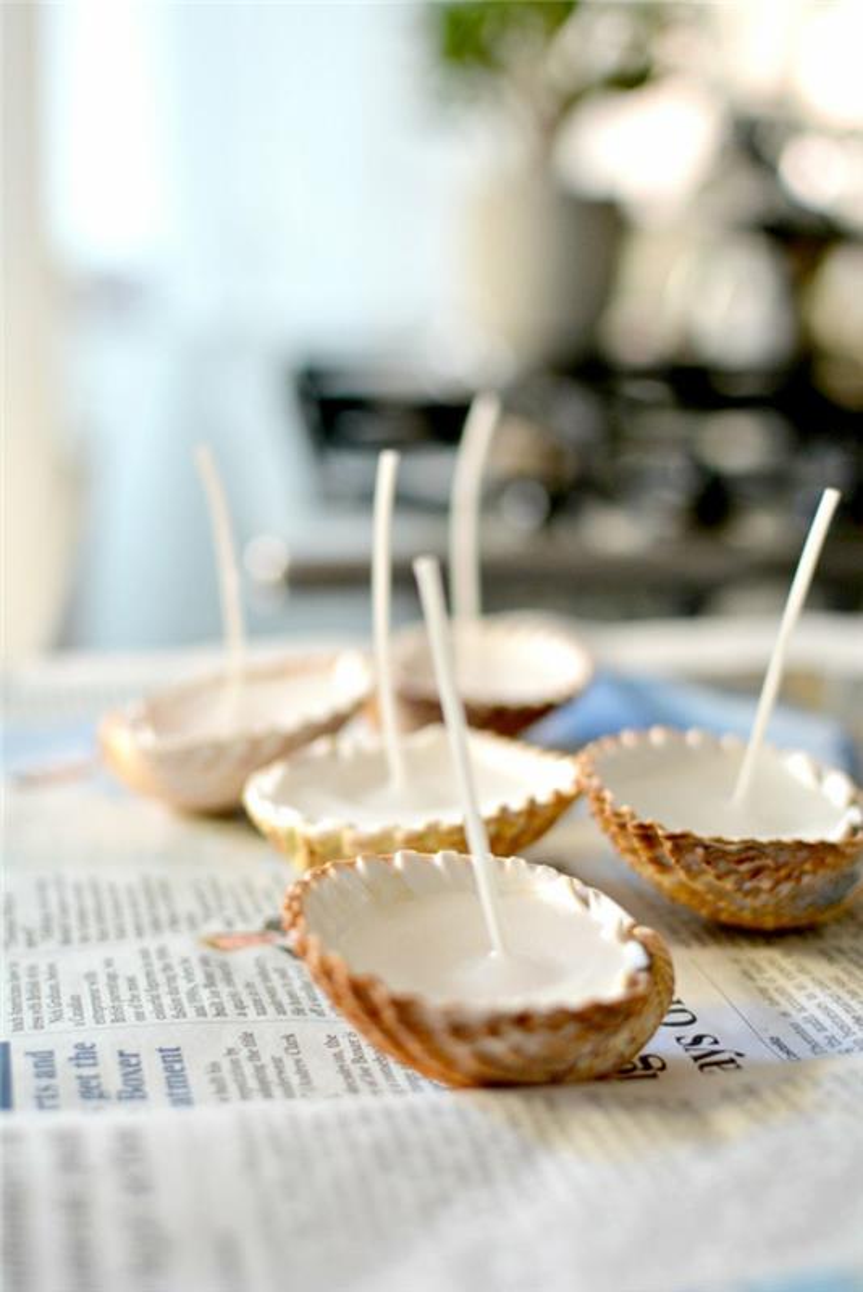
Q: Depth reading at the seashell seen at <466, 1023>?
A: Around 13.7 inches
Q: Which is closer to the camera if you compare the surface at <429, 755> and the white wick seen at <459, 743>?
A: The white wick seen at <459, 743>
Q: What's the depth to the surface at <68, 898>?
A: Around 17.8 inches
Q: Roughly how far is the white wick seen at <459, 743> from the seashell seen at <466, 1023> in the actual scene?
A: Around 1.7 inches
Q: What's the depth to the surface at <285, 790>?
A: Around 17.8 inches
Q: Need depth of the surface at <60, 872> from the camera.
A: Around 18.3 inches
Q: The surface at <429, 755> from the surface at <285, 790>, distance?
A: Around 1.3 inches
